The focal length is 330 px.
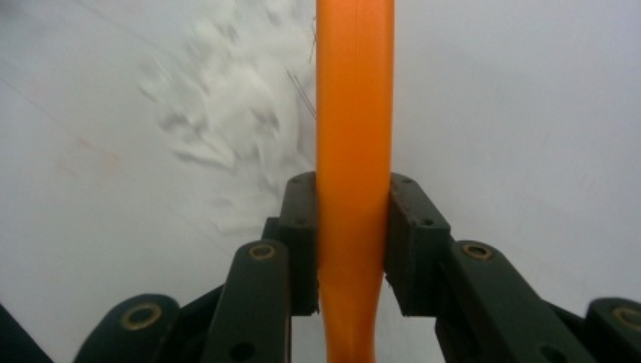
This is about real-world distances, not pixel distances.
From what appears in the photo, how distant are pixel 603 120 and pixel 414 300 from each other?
0.20 meters

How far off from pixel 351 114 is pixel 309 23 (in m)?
0.19

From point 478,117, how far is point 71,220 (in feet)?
0.90

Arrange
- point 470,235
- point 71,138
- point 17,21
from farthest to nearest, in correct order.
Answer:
1. point 17,21
2. point 71,138
3. point 470,235

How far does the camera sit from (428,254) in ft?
0.25

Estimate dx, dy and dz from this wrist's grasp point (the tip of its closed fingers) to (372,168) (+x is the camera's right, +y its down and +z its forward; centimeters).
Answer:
(0.5, -1.0, -2.3)

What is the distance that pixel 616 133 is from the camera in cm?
19.0

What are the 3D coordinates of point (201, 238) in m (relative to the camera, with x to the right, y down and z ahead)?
(-0.073, 0.035, 0.202)

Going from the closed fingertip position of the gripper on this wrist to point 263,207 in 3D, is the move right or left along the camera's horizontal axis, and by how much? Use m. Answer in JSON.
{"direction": "left", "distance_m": 0.043}

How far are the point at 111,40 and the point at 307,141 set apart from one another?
7.66 inches

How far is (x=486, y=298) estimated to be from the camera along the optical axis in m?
0.06

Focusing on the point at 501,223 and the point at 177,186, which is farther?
the point at 177,186

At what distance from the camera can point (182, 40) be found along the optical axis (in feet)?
0.84

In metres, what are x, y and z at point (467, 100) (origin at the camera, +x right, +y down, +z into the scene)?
(0.094, -0.051, 0.209)

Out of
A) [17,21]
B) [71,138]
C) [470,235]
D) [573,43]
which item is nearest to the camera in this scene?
[470,235]

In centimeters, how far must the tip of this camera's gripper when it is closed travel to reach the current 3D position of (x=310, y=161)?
9.9

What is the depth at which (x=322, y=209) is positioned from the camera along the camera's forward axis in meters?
0.09

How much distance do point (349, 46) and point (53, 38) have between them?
31.5 cm

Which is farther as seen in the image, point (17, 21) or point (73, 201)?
point (17, 21)

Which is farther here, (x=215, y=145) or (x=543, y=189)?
(x=215, y=145)

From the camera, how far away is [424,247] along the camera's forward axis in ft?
0.25

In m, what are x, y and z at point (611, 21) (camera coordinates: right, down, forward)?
(0.189, -0.103, 0.213)

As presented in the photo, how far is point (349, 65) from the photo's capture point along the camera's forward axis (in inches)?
3.31

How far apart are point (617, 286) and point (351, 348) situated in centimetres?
15.5

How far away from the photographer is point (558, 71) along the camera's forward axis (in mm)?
207

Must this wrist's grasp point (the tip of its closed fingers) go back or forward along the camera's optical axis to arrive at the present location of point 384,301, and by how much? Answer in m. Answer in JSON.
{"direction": "forward", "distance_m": 0.066}

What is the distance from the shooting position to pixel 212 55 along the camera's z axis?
24.6cm
